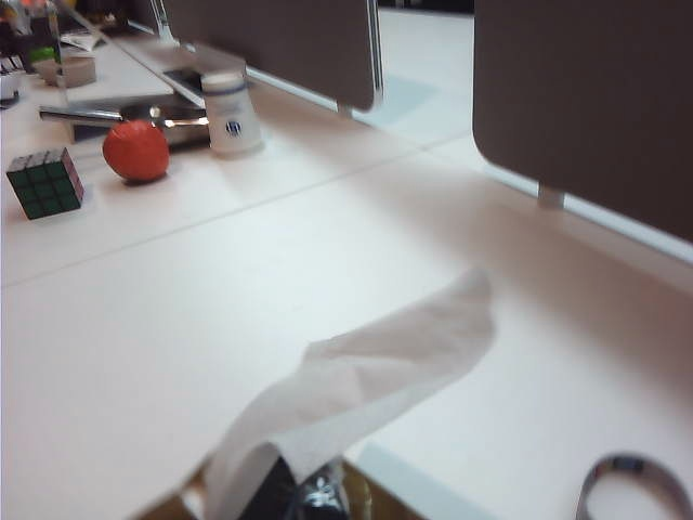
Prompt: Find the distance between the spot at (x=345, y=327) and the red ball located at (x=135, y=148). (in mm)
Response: 387

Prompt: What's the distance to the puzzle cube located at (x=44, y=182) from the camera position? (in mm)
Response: 551

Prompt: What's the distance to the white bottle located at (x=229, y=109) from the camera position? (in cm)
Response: 64

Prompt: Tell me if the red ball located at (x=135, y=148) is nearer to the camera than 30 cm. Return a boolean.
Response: false

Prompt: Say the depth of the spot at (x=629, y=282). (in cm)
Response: 37

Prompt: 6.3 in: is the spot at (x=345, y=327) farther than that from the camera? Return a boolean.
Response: true

